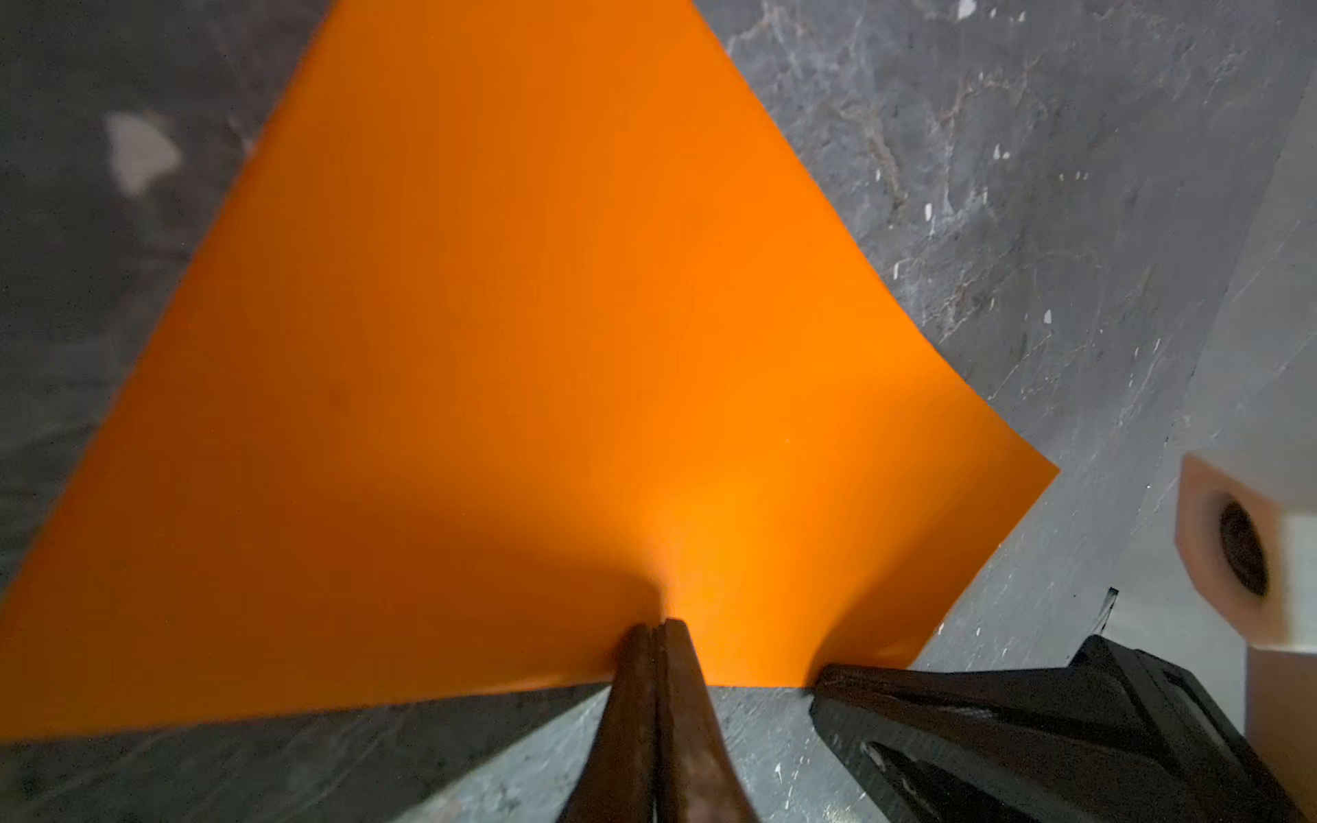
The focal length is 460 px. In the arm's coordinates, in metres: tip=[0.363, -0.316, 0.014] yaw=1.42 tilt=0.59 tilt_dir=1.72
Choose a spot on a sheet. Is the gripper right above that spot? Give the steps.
Sheet: pixel (534, 356)
Where the gripper would land: (645, 646)
Offset right in the image ≈ -0.019 m
Offset up in the image ≈ 0.061 m
Image right, in the arm's axes = (cos(yaw), sin(yaw)) = (cos(1.42), sin(1.42)) = (0.150, 0.989)
Image up, in the arm's axes = (-sin(yaw), cos(yaw)) = (-0.989, 0.150)
Move = offset right × image right + offset up × image up = -0.019 × (0.150, 0.989) + 0.061 × (-0.989, 0.150) = (-0.063, -0.010) m
Goal = tip + move = (0.363, -0.316) + (-0.063, -0.010) = (0.300, -0.326) m
Length of the move = √((-0.063)² + (-0.010)²) = 0.064 m
Lined up (within 0.02 m)? 0.064 ≥ 0.02, so no
